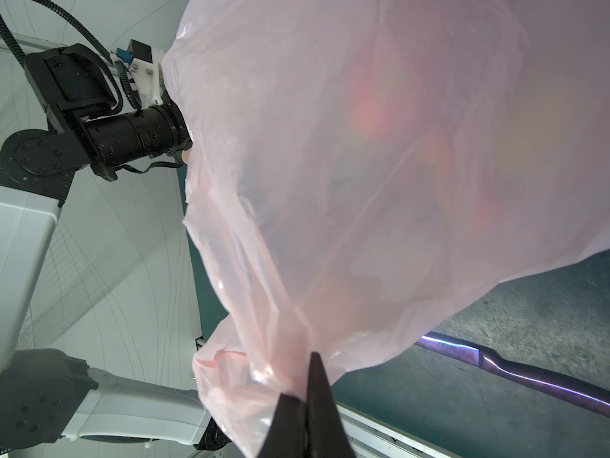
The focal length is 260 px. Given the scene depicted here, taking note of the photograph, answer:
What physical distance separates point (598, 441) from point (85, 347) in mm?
806

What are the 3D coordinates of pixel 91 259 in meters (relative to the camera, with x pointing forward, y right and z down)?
(0.583, -0.487, 0.064)

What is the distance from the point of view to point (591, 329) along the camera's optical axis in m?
0.214

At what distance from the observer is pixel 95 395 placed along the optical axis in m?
0.303

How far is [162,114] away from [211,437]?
1.581ft

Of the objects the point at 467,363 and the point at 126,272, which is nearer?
the point at 467,363

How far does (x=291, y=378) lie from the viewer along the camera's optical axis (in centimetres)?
7.8

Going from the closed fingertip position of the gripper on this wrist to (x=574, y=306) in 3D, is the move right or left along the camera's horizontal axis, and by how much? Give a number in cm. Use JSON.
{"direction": "right", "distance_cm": 23.0}

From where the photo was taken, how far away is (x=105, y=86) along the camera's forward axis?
304 millimetres

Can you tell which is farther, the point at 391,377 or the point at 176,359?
the point at 176,359

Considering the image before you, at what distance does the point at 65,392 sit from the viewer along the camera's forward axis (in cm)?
27.9

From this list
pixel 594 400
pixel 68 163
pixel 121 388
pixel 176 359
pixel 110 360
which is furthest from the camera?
pixel 176 359

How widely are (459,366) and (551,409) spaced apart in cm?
7.4

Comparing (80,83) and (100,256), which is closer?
(80,83)

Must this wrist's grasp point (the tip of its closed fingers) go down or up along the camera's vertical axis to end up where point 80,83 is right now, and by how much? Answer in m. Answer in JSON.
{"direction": "up", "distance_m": 0.205}

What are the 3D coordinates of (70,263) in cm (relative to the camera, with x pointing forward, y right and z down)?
(55.4, -50.9, 6.9)

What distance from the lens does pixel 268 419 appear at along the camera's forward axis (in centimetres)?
10.1

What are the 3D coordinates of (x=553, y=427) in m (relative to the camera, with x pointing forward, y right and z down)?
(0.240, 0.228, 0.170)

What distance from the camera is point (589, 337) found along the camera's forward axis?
216 mm

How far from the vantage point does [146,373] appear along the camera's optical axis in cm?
65.0

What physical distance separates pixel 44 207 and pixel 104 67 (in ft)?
0.555

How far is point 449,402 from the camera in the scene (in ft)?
0.995

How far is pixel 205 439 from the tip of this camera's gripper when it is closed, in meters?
0.458

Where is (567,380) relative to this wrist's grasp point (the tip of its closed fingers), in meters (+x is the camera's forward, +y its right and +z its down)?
(0.133, 0.232, 0.077)

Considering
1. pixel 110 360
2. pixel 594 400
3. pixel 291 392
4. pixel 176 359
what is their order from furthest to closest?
1. pixel 176 359
2. pixel 110 360
3. pixel 594 400
4. pixel 291 392

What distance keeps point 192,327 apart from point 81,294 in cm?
27.3

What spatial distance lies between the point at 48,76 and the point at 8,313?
234mm
